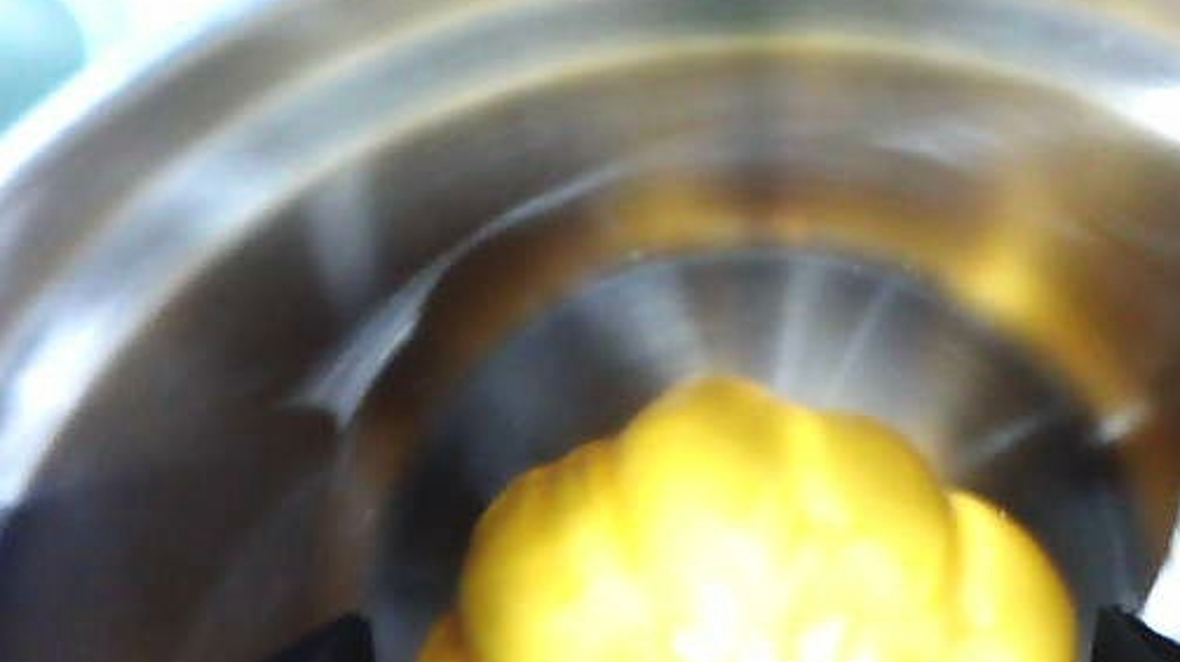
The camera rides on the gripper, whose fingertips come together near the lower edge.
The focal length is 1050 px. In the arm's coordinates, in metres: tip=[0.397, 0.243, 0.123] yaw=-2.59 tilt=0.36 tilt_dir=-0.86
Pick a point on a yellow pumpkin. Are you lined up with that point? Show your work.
Yellow pumpkin: pixel (761, 656)
Spot straight below the gripper: (740, 647)
Gap right in the picture: about 0.003 m
Gap up in the picture: about 0.005 m
Picture right, in the arm's axes = (cos(yaw), sin(yaw)) = (cos(-2.59), sin(-2.59)) = (-0.852, -0.524)
Picture up, in the arm's axes = (-sin(yaw), cos(yaw)) = (0.524, -0.852)
Move = gap right * picture right + gap up * picture up = 0.003 * (-0.852, -0.524) + 0.005 * (0.524, -0.852) = (0.000, -0.006) m
New position = tip + move = (0.397, 0.243) + (0.000, -0.006) = (0.397, 0.237) m
Length of the move = sqrt(0.000^2 + (-0.006)^2) = 0.006 m
Lined up (within 0.02 m)? 0.006 < 0.02, so yes
